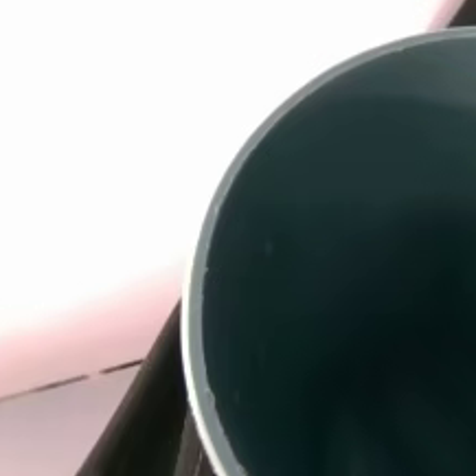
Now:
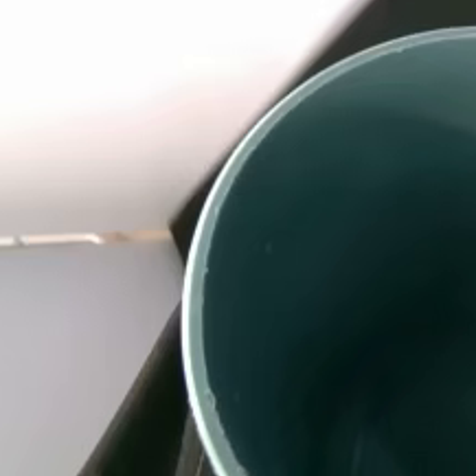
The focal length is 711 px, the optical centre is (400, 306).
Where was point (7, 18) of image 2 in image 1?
[50, 190]
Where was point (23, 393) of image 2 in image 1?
out of view
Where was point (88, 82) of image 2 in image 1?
[142, 226]
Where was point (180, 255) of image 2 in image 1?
hidden
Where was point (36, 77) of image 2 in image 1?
[90, 235]
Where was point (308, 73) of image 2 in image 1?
hidden
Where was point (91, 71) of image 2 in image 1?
[142, 216]
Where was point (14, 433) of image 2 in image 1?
out of view
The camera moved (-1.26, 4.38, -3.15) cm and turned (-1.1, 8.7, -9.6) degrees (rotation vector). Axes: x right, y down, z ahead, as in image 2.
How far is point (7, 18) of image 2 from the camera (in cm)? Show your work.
In image 1: (50, 190)
Lens distortion: too large to triangulate
Depth ≈ 31.9 cm
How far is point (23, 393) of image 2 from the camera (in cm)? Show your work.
In image 1: out of view, so can't triangulate
Depth ≈ 41.6 cm
